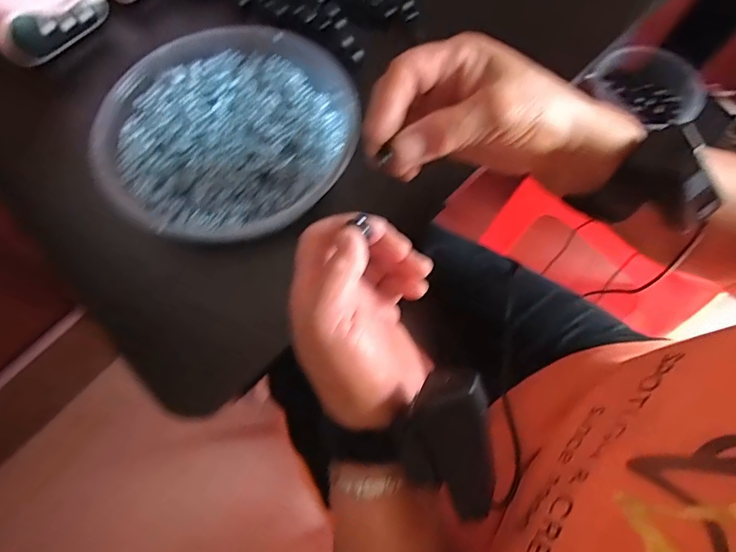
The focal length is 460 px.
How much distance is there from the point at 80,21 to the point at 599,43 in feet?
1.911

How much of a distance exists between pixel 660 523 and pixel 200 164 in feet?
1.122

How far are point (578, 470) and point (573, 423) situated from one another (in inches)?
2.03

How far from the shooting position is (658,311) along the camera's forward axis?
2.389 feet

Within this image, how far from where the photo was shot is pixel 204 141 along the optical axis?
0.349 m

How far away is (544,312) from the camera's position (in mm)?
493

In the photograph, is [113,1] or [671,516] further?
[113,1]

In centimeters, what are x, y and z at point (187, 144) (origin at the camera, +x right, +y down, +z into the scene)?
(-13.5, -9.9, 34.6)

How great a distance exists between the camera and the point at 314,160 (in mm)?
352

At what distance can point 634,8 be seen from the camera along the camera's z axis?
537mm

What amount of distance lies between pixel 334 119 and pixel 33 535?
3.482ft

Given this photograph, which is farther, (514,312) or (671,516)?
(514,312)

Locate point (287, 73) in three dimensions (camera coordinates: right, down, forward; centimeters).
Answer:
(-6.6, -16.5, 37.6)

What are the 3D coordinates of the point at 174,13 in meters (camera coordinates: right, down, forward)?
(-0.193, -0.261, 0.458)

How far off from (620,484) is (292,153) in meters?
0.295

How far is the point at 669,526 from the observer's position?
0.609ft

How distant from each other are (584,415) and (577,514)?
0.237 ft

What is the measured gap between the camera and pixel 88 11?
413 millimetres

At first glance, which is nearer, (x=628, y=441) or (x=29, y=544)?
(x=628, y=441)

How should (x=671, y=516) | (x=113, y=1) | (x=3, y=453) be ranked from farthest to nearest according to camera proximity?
(x=3, y=453)
(x=113, y=1)
(x=671, y=516)

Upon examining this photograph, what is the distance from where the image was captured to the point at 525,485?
26.9cm

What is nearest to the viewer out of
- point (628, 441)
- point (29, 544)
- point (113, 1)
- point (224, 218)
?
point (628, 441)

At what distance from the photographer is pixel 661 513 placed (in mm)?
191
